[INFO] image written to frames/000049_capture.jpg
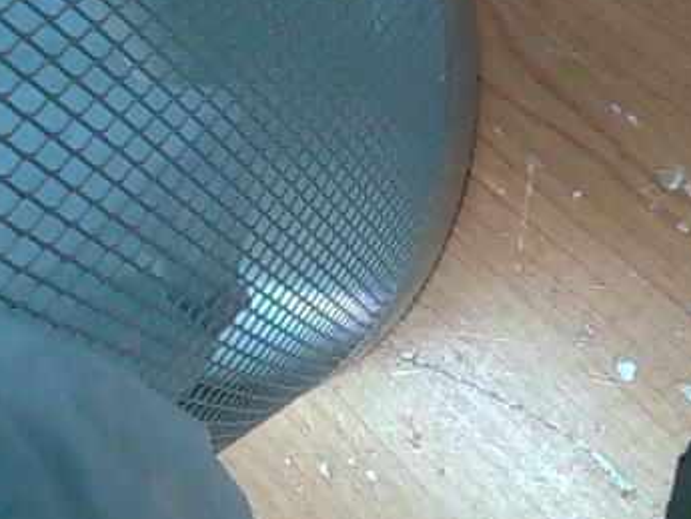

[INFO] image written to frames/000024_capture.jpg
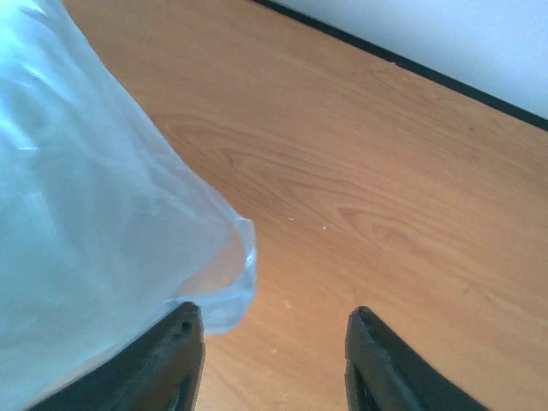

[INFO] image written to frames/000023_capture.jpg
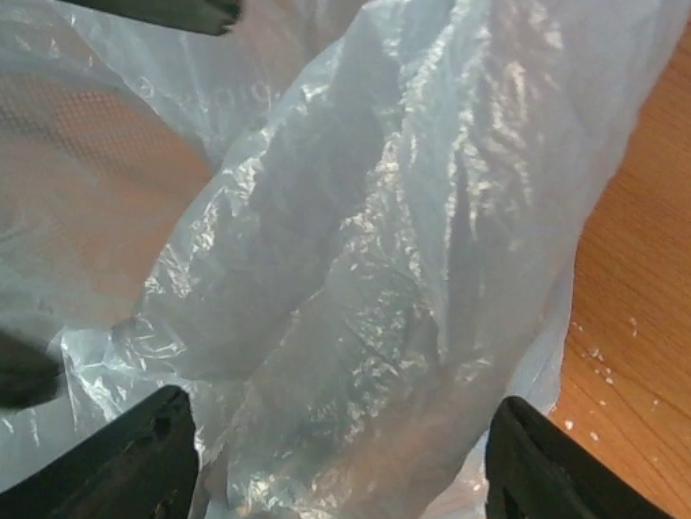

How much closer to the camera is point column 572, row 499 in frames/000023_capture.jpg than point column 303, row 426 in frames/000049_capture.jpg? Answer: 16.4 centimetres
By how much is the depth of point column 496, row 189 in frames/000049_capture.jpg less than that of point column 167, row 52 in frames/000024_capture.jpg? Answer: 22.9 centimetres
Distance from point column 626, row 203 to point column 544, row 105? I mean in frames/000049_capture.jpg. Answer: 2.8 centimetres
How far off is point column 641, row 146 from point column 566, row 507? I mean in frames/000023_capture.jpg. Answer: 31.6 centimetres
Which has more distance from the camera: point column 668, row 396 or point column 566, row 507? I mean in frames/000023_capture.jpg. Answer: Point column 668, row 396
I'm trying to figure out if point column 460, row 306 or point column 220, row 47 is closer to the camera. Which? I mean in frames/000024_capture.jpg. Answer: Point column 460, row 306
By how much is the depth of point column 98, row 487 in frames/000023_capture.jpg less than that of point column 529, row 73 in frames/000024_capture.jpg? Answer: 28.9 centimetres
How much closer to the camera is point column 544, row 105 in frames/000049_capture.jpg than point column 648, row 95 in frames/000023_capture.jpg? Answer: 15.5 centimetres
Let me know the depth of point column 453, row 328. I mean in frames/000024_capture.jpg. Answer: 32.0 centimetres
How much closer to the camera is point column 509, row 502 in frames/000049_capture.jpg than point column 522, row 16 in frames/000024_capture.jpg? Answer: 11.4 centimetres
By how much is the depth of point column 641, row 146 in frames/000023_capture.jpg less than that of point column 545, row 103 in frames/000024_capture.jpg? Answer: 5.0 centimetres
